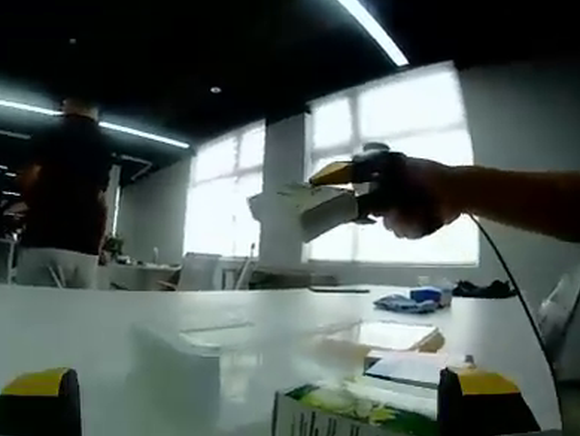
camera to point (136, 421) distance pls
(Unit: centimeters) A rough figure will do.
19 centimeters.
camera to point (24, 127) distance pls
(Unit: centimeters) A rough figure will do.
325 centimeters.
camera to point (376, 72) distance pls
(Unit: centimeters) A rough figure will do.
275 centimeters.
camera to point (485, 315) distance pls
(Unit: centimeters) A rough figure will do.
74 centimeters.
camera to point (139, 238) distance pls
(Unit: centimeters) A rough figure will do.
525 centimeters.
